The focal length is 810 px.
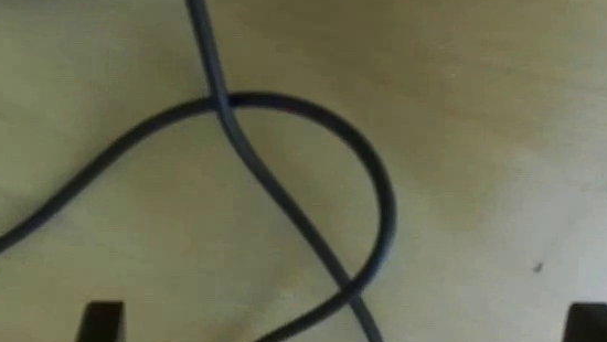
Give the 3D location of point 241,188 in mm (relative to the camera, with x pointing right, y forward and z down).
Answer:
(-15, 188, 4)

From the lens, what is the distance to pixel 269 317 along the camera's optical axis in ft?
0.658

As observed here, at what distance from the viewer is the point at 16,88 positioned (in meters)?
0.176

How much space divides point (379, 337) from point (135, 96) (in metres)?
0.081

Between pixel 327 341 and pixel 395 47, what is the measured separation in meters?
0.074

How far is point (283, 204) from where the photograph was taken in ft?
0.607

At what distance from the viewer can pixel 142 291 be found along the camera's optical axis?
196 mm

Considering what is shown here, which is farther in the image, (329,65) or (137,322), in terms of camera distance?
(137,322)

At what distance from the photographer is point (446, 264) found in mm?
198

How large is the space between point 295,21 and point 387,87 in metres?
0.025

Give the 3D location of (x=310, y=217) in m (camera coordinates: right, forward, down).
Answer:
(0.001, 0.192, 0.011)

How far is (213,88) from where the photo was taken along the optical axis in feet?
0.558

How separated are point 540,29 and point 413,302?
0.068 meters

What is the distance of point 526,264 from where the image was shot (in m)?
0.199

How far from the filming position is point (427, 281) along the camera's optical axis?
199 millimetres

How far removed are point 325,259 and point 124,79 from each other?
0.062 meters

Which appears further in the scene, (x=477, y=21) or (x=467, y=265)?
(x=467, y=265)

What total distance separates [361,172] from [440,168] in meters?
0.018

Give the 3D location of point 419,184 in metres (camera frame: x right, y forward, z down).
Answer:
(0.026, 0.190, 0.003)

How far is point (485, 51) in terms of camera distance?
0.180 metres
